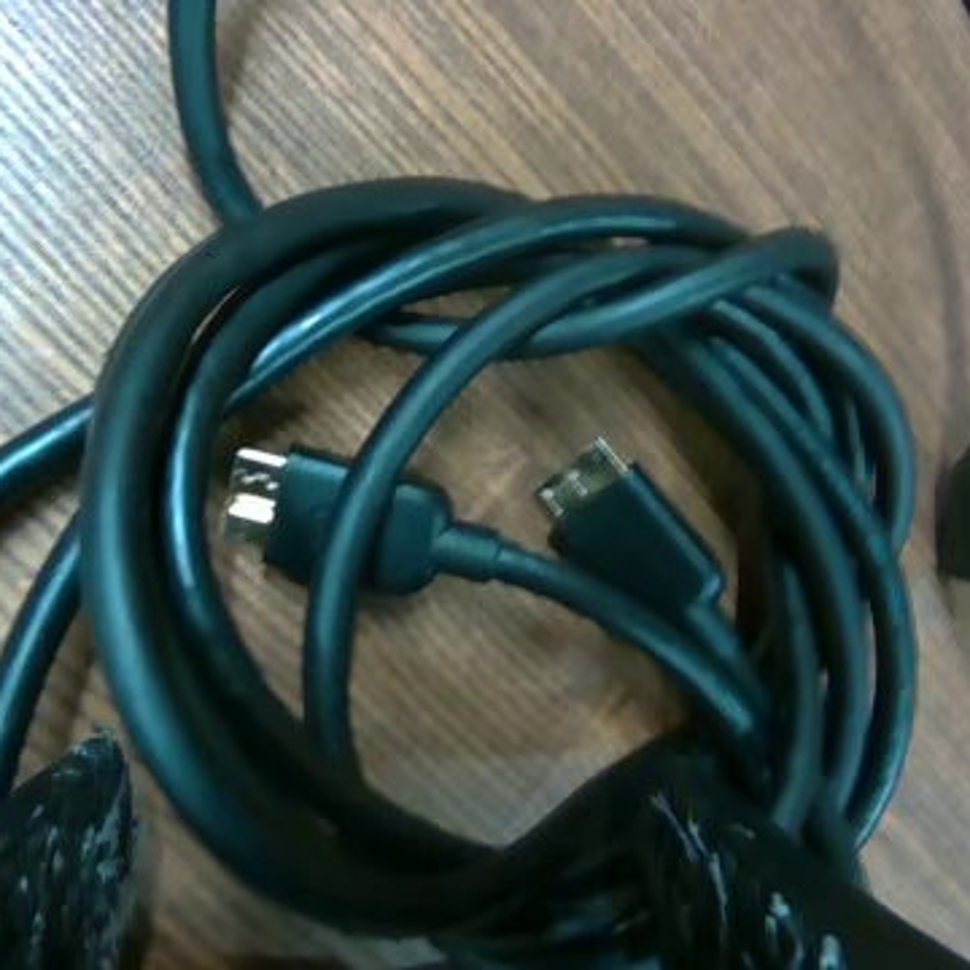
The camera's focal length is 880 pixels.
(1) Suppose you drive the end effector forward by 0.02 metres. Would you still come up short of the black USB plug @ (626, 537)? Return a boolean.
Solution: True
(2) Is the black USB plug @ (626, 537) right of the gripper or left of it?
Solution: The lateral correction needed for the black USB plug @ (626, 537) is to the right.
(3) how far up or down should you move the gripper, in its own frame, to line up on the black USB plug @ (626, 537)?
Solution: The TCP, moving up or down in the tool frame to center on the black USB plug @ (626, 537), needs to go 0.012 metres up.
